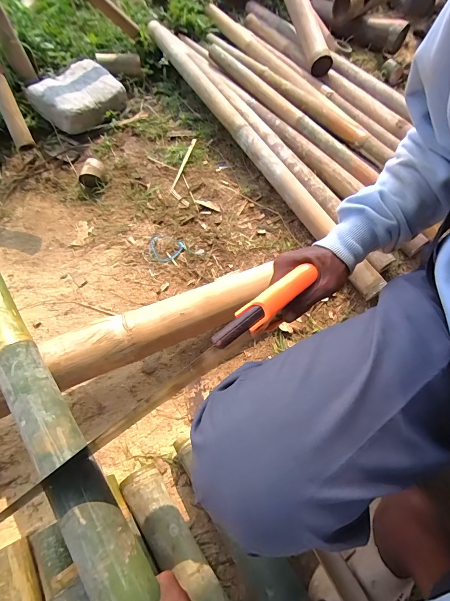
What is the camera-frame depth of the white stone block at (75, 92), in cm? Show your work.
Opposite edges: (41, 116), (116, 79)
True size across the line of sight: about 26.6 cm
Size in the image = sqrt((116 - 41)^2 + (116 - 79)^2) = 84 px
Focal length: about 310 px
Distance from the camera = focal length * true size / size in the image = 310 * 26.6 / 84 = 98.2 cm
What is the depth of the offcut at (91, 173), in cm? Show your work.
Opposite edges: (91, 157), (91, 189)
True size across the line of sight: about 8.8 cm
Size in the image = 189 - 157 = 32 px
Distance from the camera = focal length * true size / size in the image = 310 * 8.8 / 32 = 85.2 cm
